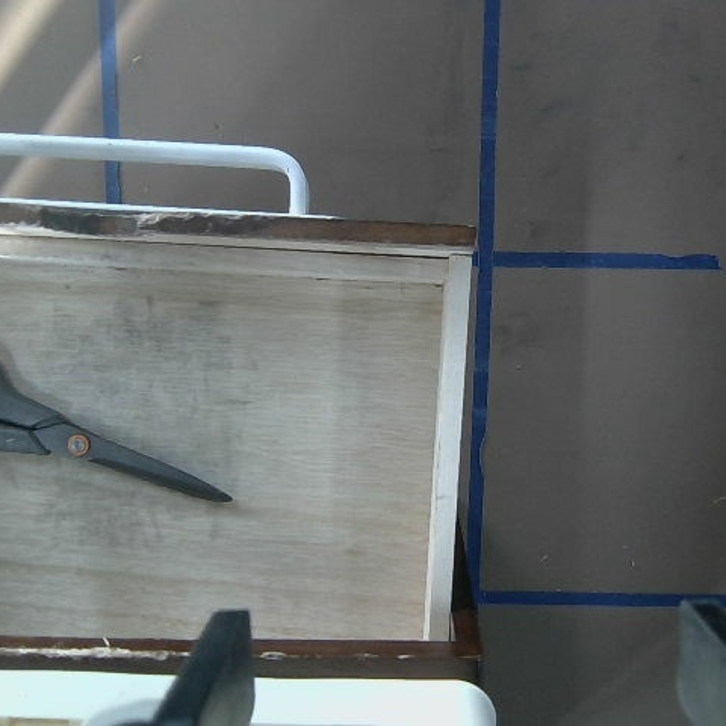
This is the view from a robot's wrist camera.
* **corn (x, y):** no corn in this image
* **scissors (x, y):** 27,431
